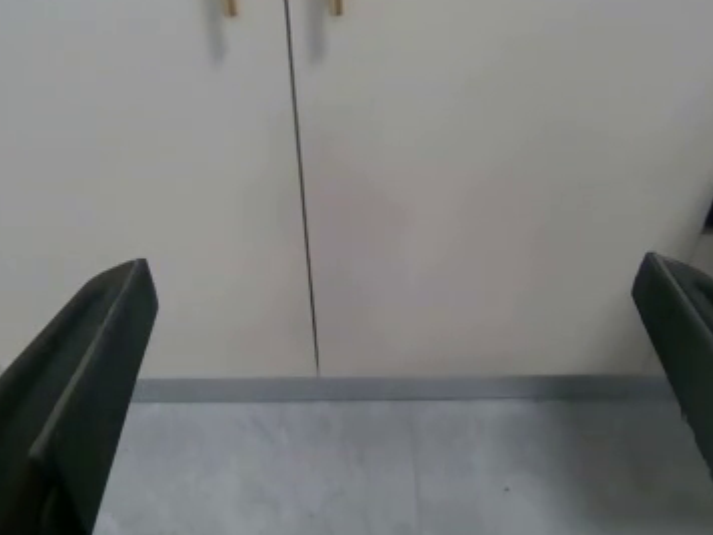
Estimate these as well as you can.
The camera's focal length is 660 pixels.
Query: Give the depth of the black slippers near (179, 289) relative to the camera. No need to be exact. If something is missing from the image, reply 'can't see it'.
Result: can't see it
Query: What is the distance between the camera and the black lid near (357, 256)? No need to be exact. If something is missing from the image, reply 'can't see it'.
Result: can't see it
Query: Could you estimate how far the spot at (145, 157) is from the camera? No need to be exact.
Result: Approximately 0.62 m.
Query: How far off is the spot at (309, 63) from whoever took this picture? No need to be exact.
Result: I'd say 0.57 m.
Query: Find any cabinet doors. Give the pixel, then the depth in m. If something is missing from the image, reply 'can't see it'.
Result: (287, 163), 0.63 m
